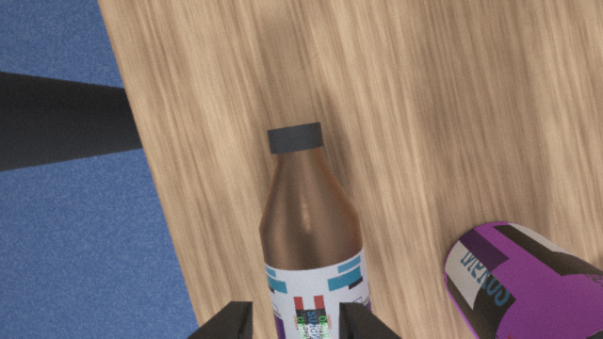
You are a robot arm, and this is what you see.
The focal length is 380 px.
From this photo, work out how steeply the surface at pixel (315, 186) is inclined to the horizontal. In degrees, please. 35
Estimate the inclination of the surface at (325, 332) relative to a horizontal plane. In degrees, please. 6
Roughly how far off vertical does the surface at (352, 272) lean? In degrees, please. 42
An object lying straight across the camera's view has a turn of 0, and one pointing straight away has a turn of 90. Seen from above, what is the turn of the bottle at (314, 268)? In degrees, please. 81
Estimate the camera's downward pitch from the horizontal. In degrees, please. 80
